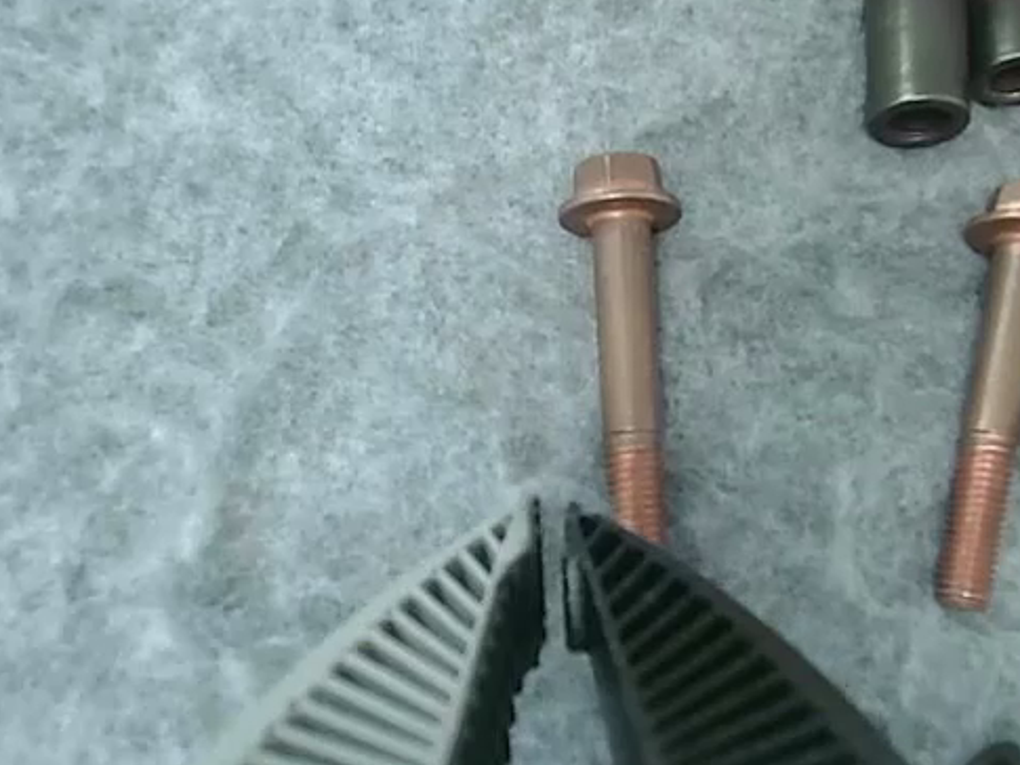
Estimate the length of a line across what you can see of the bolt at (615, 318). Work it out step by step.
Real size ~ 5.4 cm
Edges: (609, 484), (622, 155)
Apparent size = sqrt((622 - 609)**2 + (484 - 155)**2) = 329 px
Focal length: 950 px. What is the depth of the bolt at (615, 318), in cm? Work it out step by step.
Distance from the camera = focal length * real size / apparent size = 950 * 5.4 / 329 = 15.6 cm
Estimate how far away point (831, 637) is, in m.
0.156
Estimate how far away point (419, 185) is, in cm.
16.1
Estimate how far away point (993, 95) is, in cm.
17.6
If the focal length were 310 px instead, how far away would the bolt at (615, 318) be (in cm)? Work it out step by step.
Distance from the camera = focal length * real size / apparent size = 310 * 5.4 / 329 = 5.1 cm
